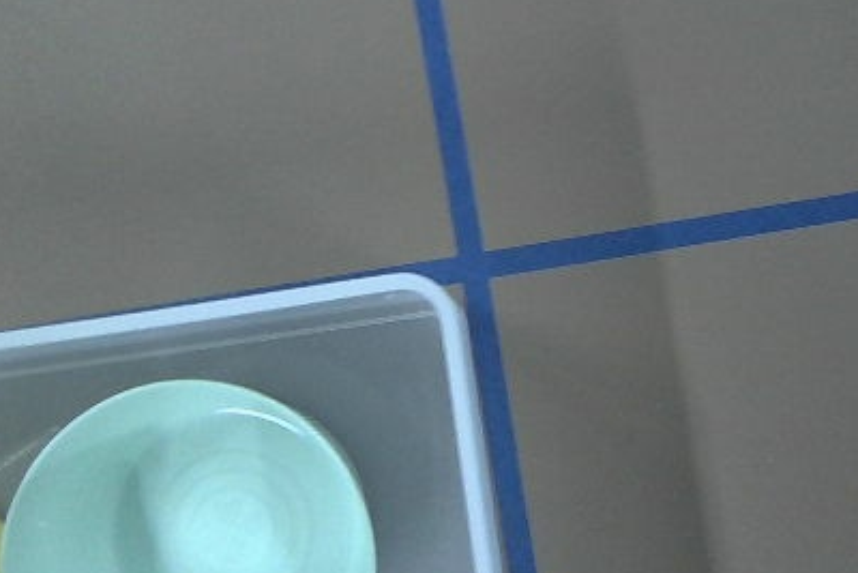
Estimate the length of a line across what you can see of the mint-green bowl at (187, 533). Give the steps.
Actual size ≈ 12.0 cm
Edge pixels: (5, 526), (370, 526)
Apparent size = 370 - 5 = 365 px
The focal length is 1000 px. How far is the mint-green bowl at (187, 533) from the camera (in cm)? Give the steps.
Depth = focal length * actual size / apparent size = 1000 * 12.0 / 365 = 32.9 cm
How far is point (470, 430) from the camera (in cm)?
37.1
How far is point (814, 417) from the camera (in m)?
0.37
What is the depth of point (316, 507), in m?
0.36
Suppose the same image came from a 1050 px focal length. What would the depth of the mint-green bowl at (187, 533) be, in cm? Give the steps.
Depth = focal length * actual size / apparent size = 1050 * 12.0 / 365 = 34.5 cm
